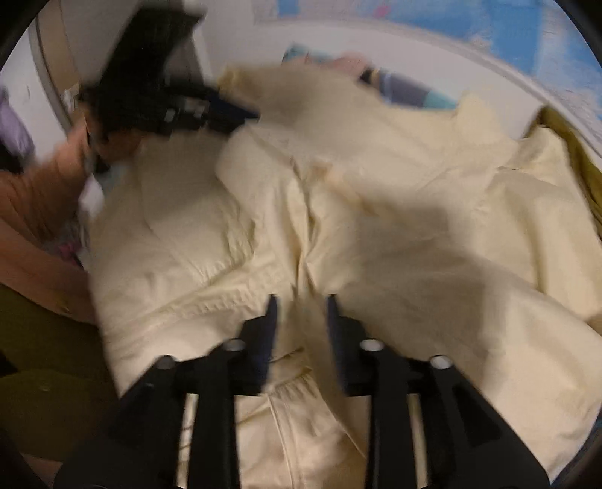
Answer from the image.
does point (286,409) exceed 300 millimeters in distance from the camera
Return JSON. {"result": false}
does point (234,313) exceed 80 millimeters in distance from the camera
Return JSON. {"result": true}
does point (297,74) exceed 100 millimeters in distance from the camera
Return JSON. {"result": true}
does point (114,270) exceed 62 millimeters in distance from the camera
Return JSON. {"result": true}
